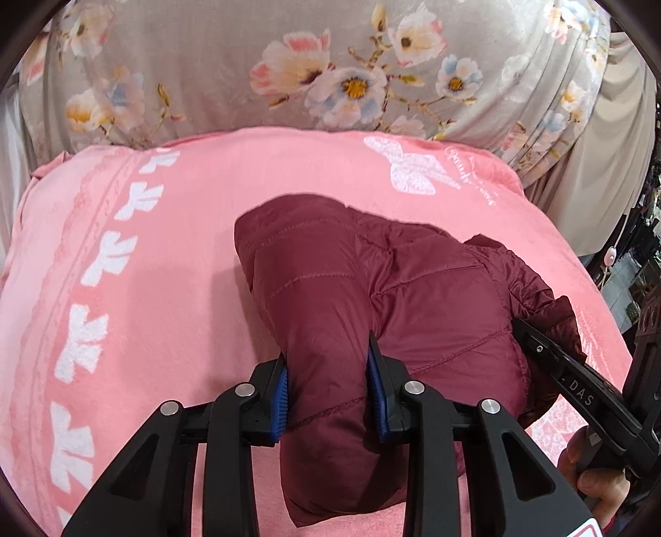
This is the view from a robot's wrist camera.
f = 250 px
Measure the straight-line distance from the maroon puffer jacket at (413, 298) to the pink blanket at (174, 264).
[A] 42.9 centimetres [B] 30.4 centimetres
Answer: B
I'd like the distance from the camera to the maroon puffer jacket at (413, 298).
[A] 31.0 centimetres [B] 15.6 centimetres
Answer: B
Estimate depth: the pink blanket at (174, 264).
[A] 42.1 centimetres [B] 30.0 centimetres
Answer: B
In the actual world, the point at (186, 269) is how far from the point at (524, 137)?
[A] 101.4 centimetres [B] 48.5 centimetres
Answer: A
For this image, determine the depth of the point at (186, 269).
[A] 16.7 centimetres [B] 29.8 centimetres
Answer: B
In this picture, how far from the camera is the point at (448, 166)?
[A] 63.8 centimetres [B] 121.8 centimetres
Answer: A
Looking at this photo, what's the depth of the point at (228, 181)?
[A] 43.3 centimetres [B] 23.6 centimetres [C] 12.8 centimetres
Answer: A
